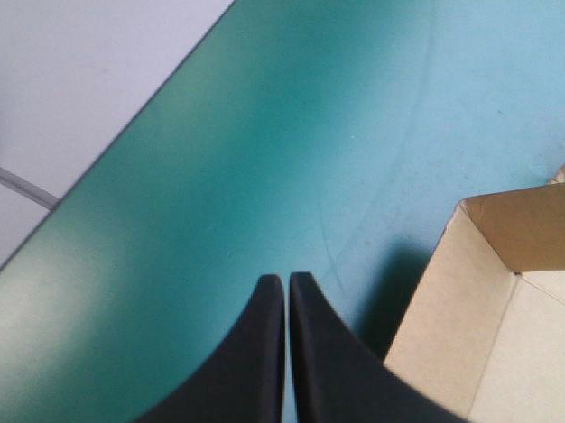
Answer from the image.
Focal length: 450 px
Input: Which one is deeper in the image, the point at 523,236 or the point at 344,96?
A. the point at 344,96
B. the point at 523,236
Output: A.
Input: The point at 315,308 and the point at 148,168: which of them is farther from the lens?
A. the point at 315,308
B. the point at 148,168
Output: B.
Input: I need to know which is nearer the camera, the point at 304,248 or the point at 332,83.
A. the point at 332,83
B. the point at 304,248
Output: B.
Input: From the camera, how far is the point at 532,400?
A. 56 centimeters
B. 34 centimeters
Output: B.
